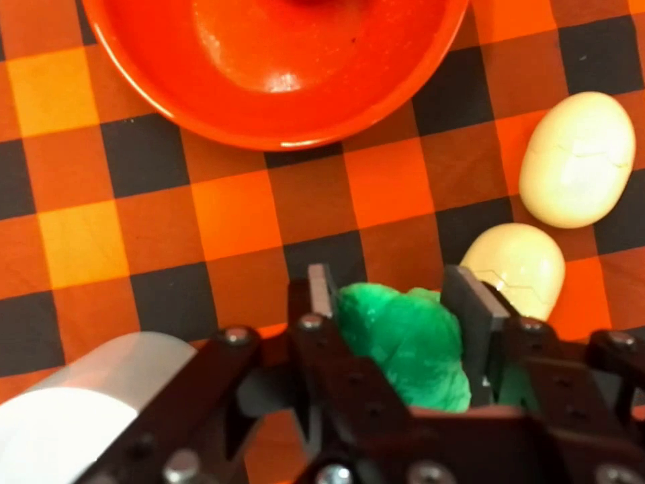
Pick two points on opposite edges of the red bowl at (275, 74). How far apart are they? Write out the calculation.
Real size: about 12.7 cm
Edge pixels: (123, 75), (430, 75)
Apparent size = 430 - 123 = 307 px
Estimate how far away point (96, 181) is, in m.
0.255
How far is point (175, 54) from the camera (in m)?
0.240
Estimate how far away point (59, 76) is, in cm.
25.4
